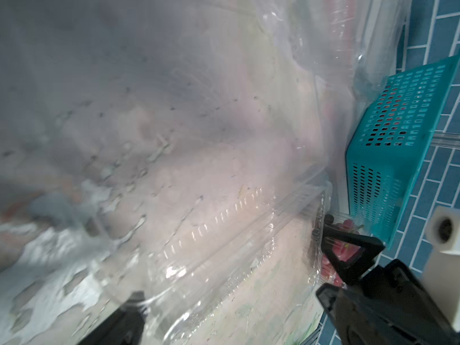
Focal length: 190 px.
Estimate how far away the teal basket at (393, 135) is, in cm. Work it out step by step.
Real size ≈ 11.9 cm
Opposite edges: (359, 123), (427, 150)
Size in pixels = √((427 - 359)² + (150 - 123)²) = 73 px
Depth = focal length · real size / size in pixels = 190 · 11.9 / 73 = 31.0 cm
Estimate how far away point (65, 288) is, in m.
0.096
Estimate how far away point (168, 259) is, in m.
0.137
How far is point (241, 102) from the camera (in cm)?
14.5
